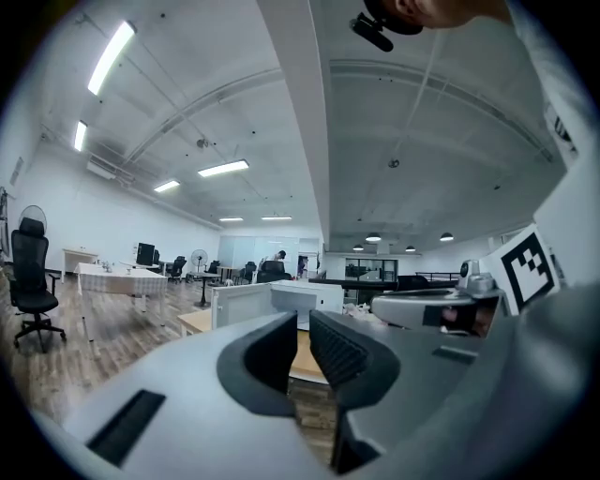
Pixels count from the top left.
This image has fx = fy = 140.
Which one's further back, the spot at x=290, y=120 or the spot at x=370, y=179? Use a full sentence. Given the spot at x=290, y=120 and the spot at x=370, y=179, the farther one from the lens is the spot at x=370, y=179.
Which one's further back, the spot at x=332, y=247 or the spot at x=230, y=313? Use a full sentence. Given the spot at x=332, y=247 and the spot at x=230, y=313, the farther one from the lens is the spot at x=332, y=247.
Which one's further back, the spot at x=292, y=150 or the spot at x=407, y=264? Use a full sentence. Given the spot at x=292, y=150 and the spot at x=407, y=264, the farther one from the lens is the spot at x=407, y=264.
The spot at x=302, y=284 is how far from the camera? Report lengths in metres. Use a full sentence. The distance between the lens and the spot at x=302, y=284 is 0.84 meters.
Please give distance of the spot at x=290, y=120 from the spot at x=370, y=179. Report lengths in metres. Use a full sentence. The 3D distance between the spot at x=290, y=120 and the spot at x=370, y=179 comes to 2.21 meters.
